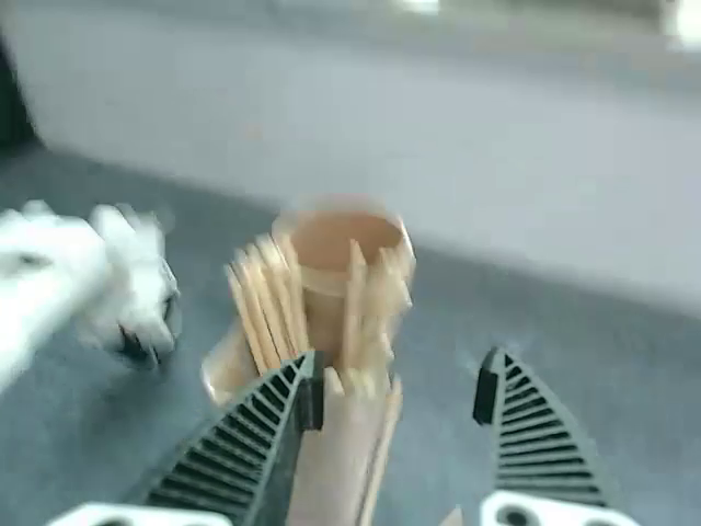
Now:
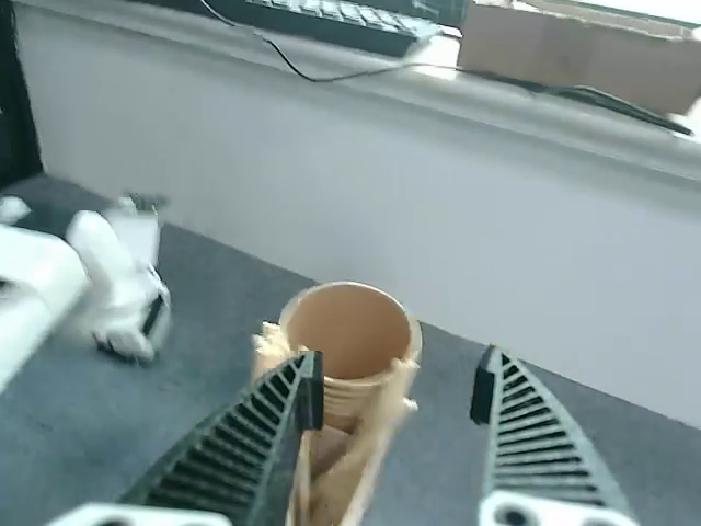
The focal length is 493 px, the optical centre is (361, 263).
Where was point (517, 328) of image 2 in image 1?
[526, 233]
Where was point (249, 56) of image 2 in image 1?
out of view
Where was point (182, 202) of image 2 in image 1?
[181, 158]
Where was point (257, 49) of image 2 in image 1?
out of view
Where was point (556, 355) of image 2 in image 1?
[568, 255]
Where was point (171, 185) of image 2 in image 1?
[168, 143]
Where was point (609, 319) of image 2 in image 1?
[617, 210]
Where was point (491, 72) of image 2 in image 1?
out of view
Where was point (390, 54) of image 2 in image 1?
out of view
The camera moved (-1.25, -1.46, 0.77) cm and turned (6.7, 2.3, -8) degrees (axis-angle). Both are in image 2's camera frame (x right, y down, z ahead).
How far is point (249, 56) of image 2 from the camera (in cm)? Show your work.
In image 1: out of view, so can't triangulate
Estimated depth ≈ 50.0 cm
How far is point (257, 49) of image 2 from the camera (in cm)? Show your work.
In image 1: out of view, so can't triangulate
Estimated depth ≈ 49.2 cm
